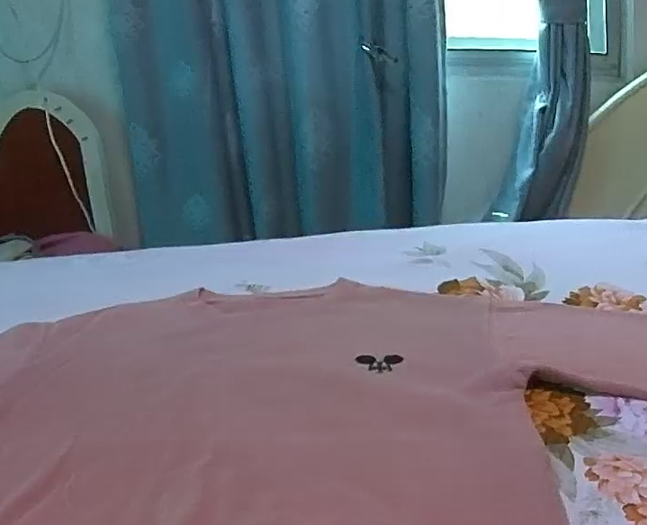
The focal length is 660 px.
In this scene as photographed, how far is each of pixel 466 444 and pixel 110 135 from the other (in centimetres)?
162.7

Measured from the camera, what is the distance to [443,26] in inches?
61.35

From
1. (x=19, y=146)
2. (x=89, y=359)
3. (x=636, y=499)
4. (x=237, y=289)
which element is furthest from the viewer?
(x=19, y=146)

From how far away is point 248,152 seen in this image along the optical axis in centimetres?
174.4

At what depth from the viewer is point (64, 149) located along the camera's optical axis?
1815 mm

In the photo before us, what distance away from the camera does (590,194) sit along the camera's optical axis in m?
1.709

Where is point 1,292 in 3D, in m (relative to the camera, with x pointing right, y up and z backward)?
(-0.465, -0.030, -0.889)

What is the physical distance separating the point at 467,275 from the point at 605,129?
1095mm

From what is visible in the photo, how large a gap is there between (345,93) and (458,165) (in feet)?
1.169

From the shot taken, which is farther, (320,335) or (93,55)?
(93,55)

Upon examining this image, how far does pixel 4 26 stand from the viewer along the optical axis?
1760 mm

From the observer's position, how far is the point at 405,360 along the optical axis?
24.65 inches

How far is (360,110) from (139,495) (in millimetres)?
1381

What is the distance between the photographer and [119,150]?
185.3 cm

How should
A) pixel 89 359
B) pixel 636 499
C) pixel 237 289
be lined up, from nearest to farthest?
pixel 636 499 → pixel 89 359 → pixel 237 289

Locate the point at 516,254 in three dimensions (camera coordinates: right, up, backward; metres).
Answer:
(0.250, 0.015, -0.848)

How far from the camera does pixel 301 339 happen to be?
0.677 metres

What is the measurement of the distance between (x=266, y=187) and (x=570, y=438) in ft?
4.520

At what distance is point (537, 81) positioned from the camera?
1.641 meters

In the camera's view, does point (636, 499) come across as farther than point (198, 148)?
No

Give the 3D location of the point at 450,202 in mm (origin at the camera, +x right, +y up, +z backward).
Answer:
(341, 167, -1784)

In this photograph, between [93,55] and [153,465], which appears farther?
[93,55]

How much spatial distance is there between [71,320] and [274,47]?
1120 mm
